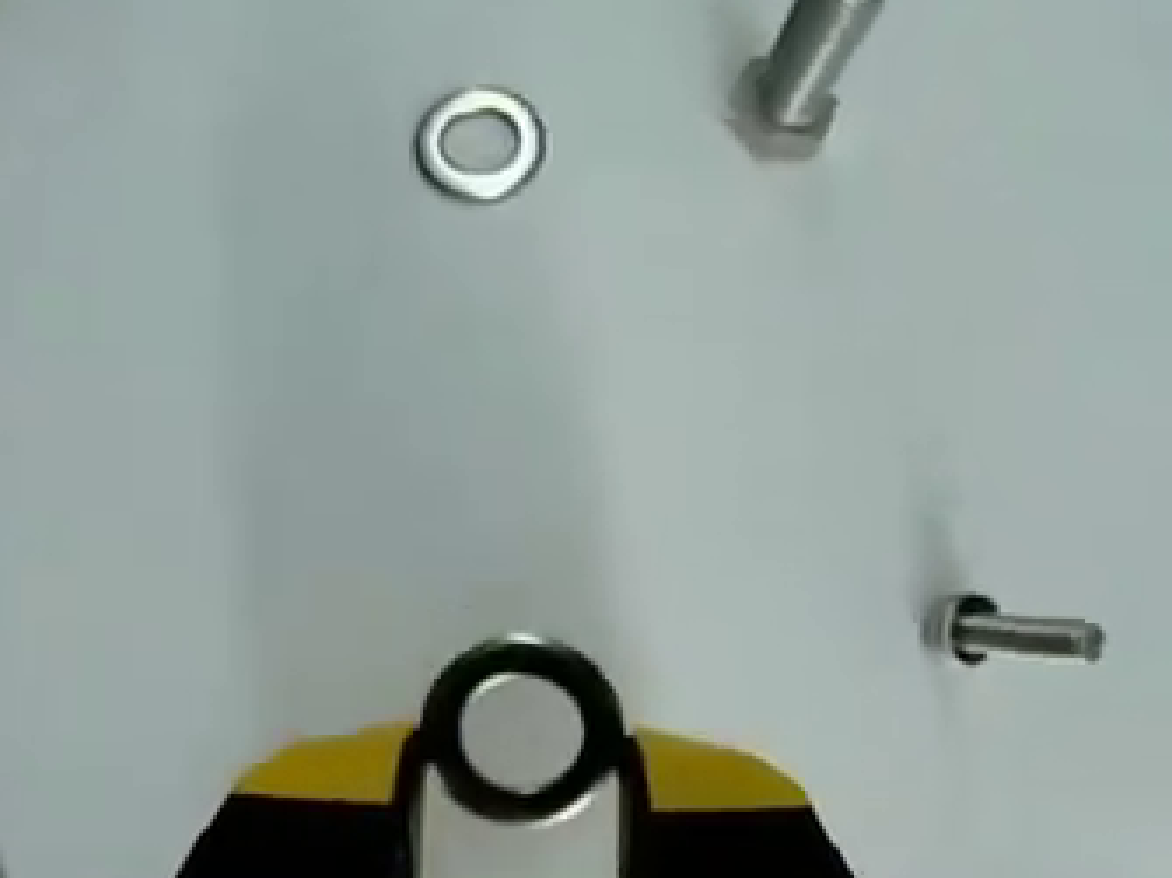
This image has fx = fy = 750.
I'm curious how wide the loose washer at (477, 141) is. (Unit: inches) Digits only. 1.4
Distance, the held washer at (523, 655) to the large bolt at (816, 43) in inches? Digits only. 6.1
Let me know the depth of the small bolt at (1019, 634). (Unit: inches) Digits only. 5.3
